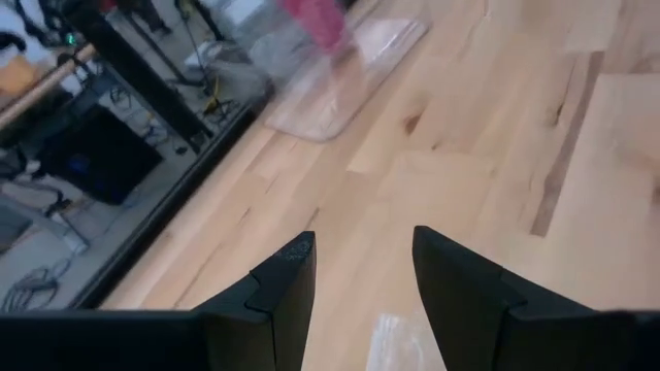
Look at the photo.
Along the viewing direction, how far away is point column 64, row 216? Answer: 2415 mm.
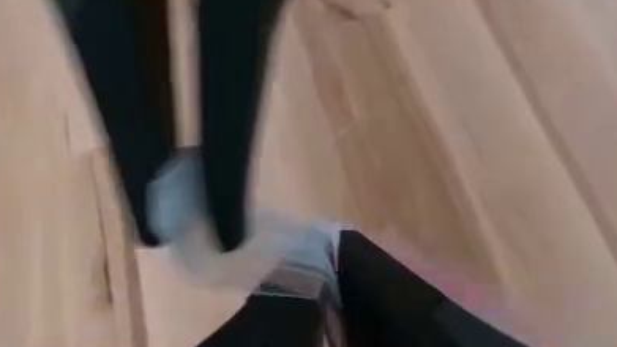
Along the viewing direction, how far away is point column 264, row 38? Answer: 82 mm.
